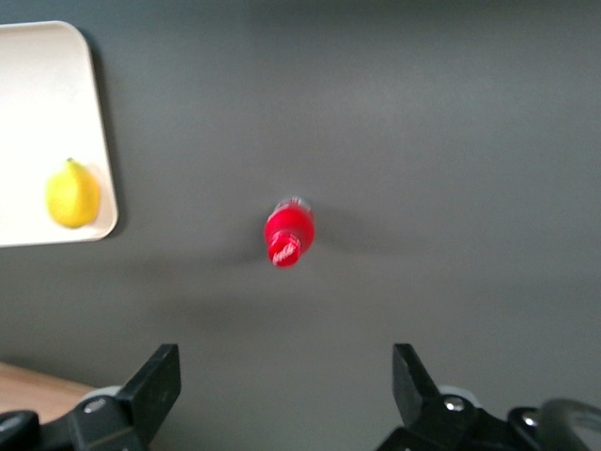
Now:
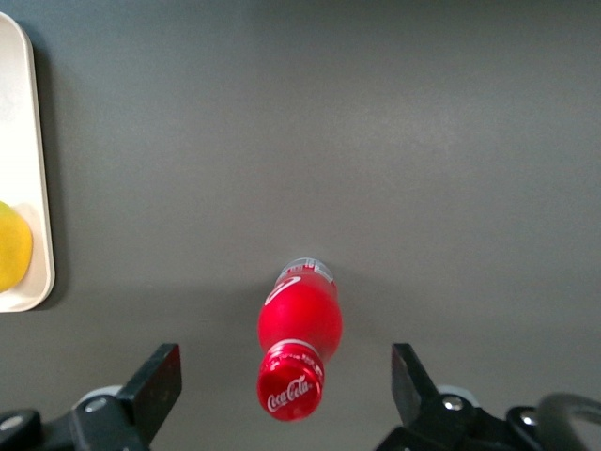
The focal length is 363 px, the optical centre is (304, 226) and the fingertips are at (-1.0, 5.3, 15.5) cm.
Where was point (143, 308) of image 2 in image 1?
[181, 235]
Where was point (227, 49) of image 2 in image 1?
[232, 47]
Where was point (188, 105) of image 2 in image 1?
[204, 89]
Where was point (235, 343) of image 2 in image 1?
[245, 255]
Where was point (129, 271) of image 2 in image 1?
[169, 209]
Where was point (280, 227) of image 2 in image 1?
[274, 175]
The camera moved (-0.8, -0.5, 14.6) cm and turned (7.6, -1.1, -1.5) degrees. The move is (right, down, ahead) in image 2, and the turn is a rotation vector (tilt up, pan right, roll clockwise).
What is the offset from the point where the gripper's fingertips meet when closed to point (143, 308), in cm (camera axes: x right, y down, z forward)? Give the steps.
In image 1: (181, 235)
Lens distortion: small
Without the rotation = (181, 235) rotated by (-7.6, 1.1, 1.5) degrees = (187, 280)
Shift in x = 187 - 143 = 44 px
Pixels from centre = 187 - 304 = -117 px
Depth = (focal length × move right - pixels from centre × move ahead) / shift = (363 × (-0.8) - (-117) × 14.6) / 44 = (-290.4 - (-1708.2)) / 44 = 1417.8 / 44 = 32.2 cm
Right of the camera ≈ -14.5 cm
Down from the camera ≈ 7.4 cm
From the fingertips = (right, down, depth) - fingertips = (-14.5, 7.4, 32.2) - (-1.0, 5.3, 15.5) = (-13.5, 2.1, 16.7) cm
Is that point where the fingertips would close? no
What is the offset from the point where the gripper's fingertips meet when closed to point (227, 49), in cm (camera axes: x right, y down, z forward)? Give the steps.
In image 1: (232, 47)
Lens distortion: small
Without the rotation = (232, 47) rotated by (-7.6, 1.1, 1.5) degrees = (247, 102)
Shift in y = 102 - 49 = 53 px
Pixels from centre = 102 - 226 = -124 px
Depth = (focal length × move down - pixels from centre × move ahead) / shift = (363 × (-0.5) - (-124) × 14.6) / 53 = (-181.5 - (-1810.4)) / 53 = 1628.9 / 53 = 30.7 cm
Right of the camera = (x - centre x) × depth / focal length = (227 - 304) × 30.7 / 363 = -6.5 cm
Down from the camera = (y - centre y) × depth / focal length = (49 - 226) × 30.7 / 363 = -15.0 cm
From the fingertips = (right, down, depth) - fingertips = (-6.5, -15.0, 30.7) - (-1.0, 5.3, 15.5) = (-5.5, -20.3, 15.2) cm
Is that point where the fingertips would close? no
